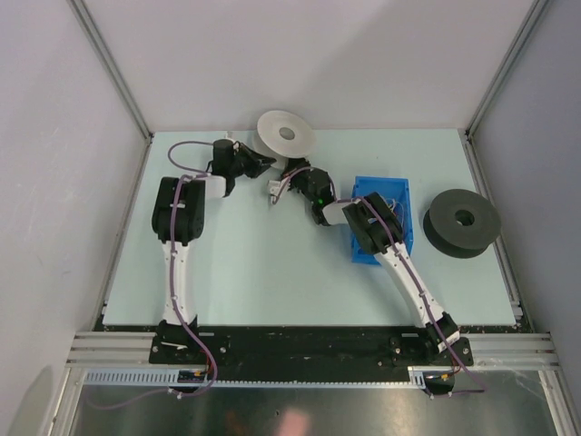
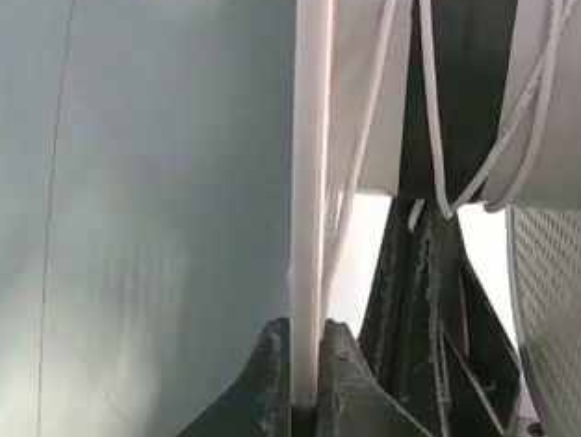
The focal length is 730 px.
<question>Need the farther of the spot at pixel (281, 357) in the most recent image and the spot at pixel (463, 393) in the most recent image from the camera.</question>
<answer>The spot at pixel (463, 393) in the most recent image.</answer>
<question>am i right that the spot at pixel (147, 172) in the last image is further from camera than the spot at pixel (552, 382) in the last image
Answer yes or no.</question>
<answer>No.</answer>
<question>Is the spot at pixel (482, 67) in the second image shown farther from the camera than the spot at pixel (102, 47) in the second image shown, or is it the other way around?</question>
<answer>The spot at pixel (482, 67) in the second image shown.</answer>
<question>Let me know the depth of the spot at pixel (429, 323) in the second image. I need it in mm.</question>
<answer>191 mm.</answer>
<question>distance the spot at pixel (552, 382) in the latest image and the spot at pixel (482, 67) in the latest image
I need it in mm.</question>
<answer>89 mm.</answer>
